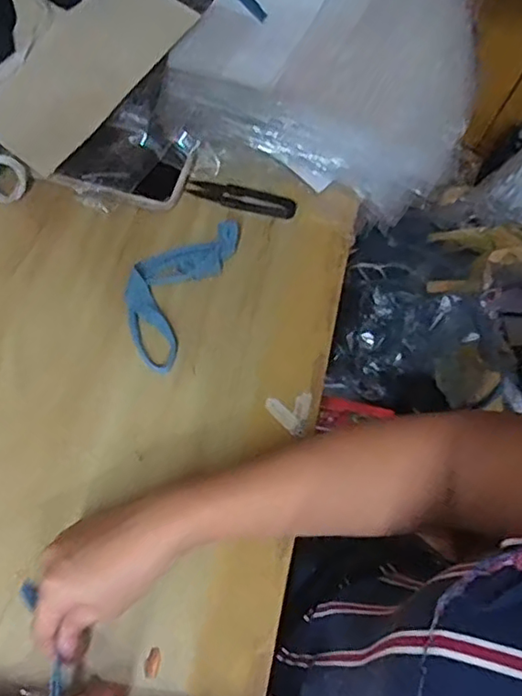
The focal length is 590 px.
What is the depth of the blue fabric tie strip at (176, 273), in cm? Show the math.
Edge pixels: (232, 219), (150, 369)
Actual span ≈ 14.1 cm
Span in the image = √((232 − 150)² + (369 − 219)²) = 171 px
Depth = focal length × actual span / span in the image = 590 × 14.1 / 171 = 48.6 cm
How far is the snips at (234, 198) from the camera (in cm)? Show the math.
Edge pixels: (184, 186), (296, 210)
Actual span ≈ 10.3 cm
Span in the image = √((296 − 184)² + (210 − 186)²) = 115 px
Depth = focal length × actual span / span in the image = 590 × 10.3 / 115 = 52.8 cm
